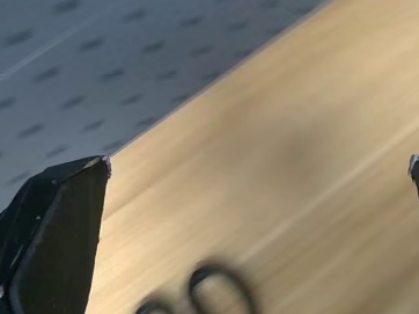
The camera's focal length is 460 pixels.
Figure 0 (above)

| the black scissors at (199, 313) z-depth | 8.6 inches |
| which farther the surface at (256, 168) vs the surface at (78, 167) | the surface at (256, 168) |
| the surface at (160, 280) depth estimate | 9.0 inches |
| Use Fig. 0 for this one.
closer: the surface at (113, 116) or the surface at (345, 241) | the surface at (345, 241) |
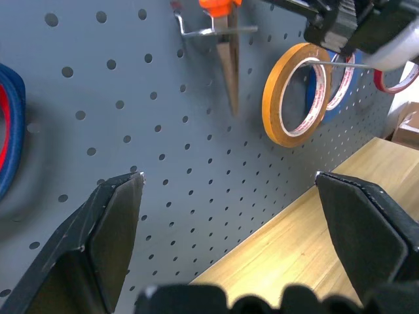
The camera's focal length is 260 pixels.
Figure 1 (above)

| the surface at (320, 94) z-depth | 11.5 inches |
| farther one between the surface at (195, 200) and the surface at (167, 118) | the surface at (195, 200) |
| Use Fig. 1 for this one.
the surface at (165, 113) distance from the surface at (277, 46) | 5.2 inches |
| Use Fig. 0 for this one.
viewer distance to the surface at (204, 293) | 8.8 inches |
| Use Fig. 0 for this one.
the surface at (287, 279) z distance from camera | 8.6 inches |
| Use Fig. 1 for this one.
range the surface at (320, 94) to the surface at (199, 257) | 9.3 inches |
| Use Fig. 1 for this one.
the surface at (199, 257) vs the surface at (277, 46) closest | the surface at (277, 46) |
